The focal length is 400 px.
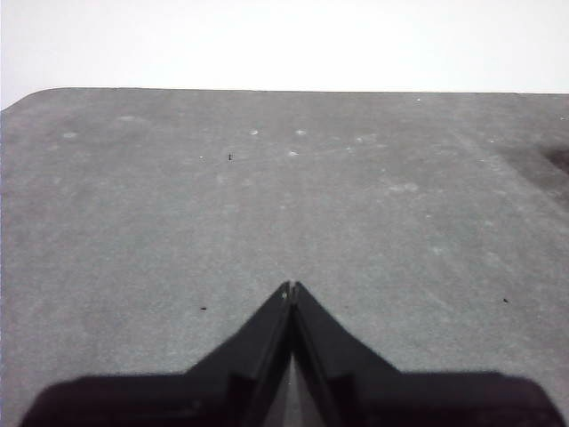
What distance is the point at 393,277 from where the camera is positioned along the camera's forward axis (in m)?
0.311

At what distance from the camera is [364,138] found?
53.7 centimetres

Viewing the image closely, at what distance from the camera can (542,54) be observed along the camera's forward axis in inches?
27.02

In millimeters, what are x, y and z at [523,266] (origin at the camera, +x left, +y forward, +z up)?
(-188, 328, -42)

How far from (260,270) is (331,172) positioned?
0.598 ft

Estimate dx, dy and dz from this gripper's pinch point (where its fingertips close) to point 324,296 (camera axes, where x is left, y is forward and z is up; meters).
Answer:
(-0.024, 0.158, -0.033)

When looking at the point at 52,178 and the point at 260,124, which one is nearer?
the point at 52,178

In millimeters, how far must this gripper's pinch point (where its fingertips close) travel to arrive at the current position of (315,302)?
23

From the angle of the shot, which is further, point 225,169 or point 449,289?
point 225,169

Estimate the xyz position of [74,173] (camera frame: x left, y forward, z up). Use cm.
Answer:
(22.7, 42.6, 4.3)

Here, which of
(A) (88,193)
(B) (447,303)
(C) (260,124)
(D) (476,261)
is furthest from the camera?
(C) (260,124)

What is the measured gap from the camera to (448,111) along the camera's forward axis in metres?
0.634

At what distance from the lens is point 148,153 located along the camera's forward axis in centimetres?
47.2

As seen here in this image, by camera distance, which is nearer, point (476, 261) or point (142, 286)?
point (142, 286)

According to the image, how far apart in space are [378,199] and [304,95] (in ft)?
1.097

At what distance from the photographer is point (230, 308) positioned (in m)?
0.277

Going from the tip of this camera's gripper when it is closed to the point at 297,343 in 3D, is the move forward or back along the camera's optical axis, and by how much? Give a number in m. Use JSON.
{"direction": "back", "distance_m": 0.025}

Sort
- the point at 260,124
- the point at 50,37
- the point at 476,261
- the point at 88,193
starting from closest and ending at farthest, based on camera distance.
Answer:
the point at 476,261 → the point at 88,193 → the point at 260,124 → the point at 50,37

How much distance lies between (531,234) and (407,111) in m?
0.317

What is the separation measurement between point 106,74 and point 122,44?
2.24 inches

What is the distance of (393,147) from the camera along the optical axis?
0.516 metres

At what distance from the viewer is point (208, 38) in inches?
25.14

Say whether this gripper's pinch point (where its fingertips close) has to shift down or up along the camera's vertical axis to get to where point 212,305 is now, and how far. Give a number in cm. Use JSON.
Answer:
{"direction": "down", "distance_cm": 3.6}

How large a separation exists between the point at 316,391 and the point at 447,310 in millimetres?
228

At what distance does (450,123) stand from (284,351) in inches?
22.29

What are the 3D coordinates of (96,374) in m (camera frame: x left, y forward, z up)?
(0.111, 0.231, -0.091)

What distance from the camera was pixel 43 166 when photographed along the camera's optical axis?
0.435 metres
